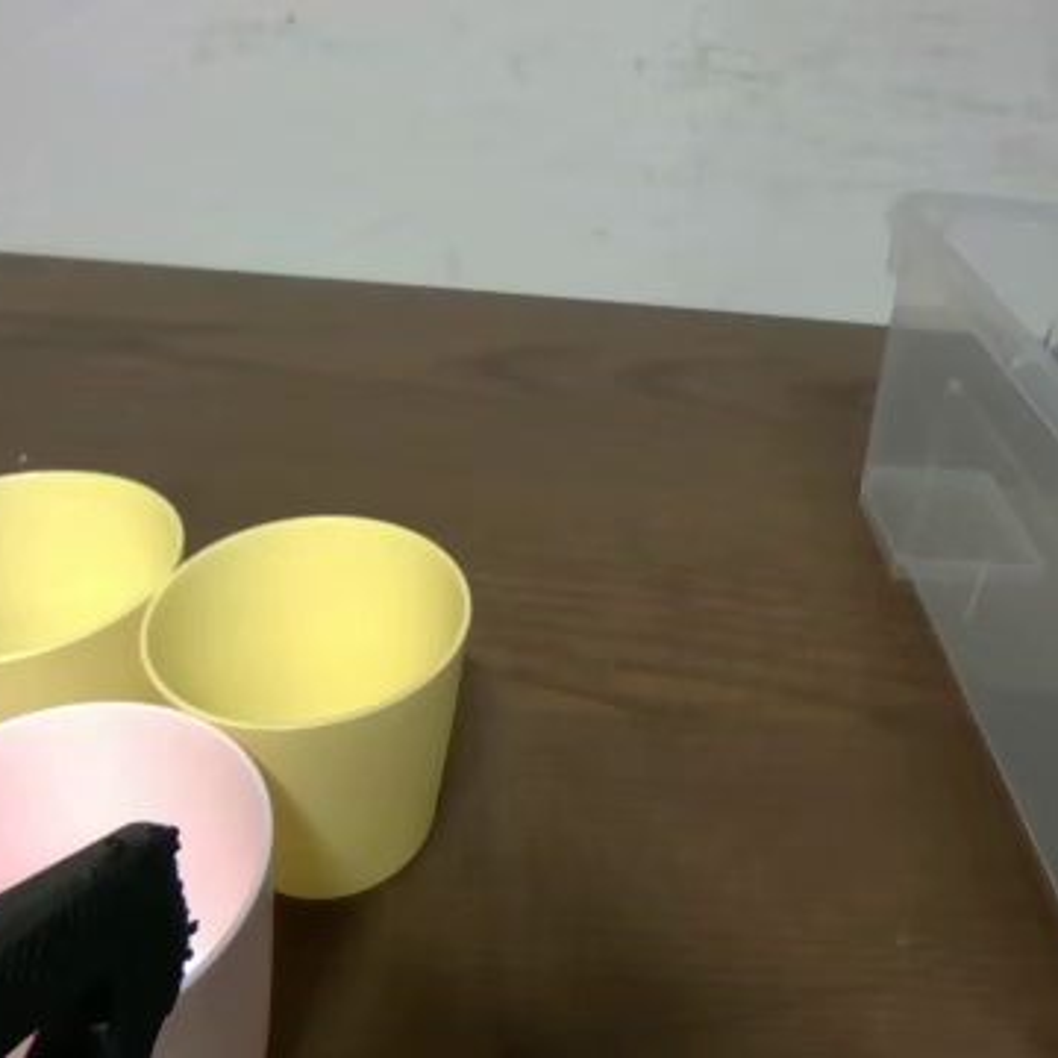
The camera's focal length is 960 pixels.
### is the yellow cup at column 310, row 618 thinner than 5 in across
yes

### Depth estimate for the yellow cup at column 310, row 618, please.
11 in

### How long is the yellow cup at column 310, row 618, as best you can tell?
4 in

